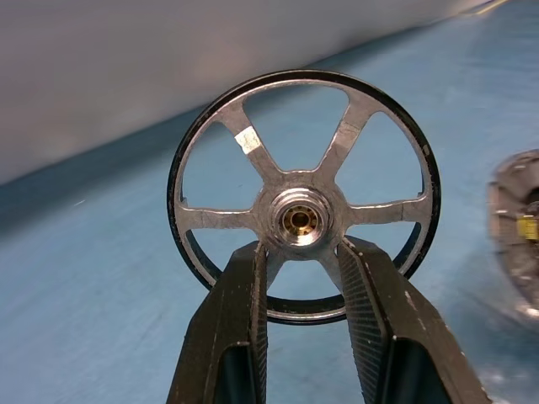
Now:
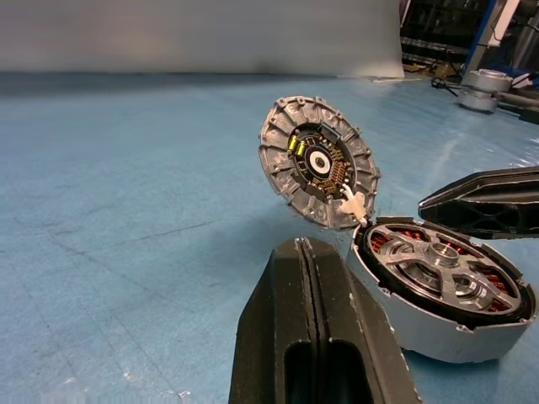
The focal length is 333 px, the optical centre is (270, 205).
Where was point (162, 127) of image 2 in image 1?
[291, 167]
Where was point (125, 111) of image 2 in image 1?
hidden
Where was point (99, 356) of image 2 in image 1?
out of view
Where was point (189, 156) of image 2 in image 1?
hidden
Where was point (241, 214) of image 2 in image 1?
[434, 281]
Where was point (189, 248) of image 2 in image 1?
hidden
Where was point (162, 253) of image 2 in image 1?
hidden
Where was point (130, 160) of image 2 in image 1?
hidden
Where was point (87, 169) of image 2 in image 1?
hidden
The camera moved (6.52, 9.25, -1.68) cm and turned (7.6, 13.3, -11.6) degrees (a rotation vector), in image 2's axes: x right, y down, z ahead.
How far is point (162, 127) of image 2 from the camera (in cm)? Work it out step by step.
Match in image 1: (291, 167)
Lens distortion: small
Without the rotation = (291, 167) rotated by (-7.6, -13.3, 11.6) degrees = (216, 208)
Shift in y = 208 − 127 = 81 px
Pixels from centre = 208 − 205 = 3 px
Depth = (focal length × move down − pixels from centre × move ahead) ÷ shift = (333 × 9.25 − 3 × (-1.68)) ÷ 81 = (3080.25 − (-5.04)) ÷ 81 = 3085.29 ÷ 81 = 38.1 cm
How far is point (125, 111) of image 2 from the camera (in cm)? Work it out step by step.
Match in image 1: hidden, so can't triangulate
Depth by eye ≈ 40.4 cm
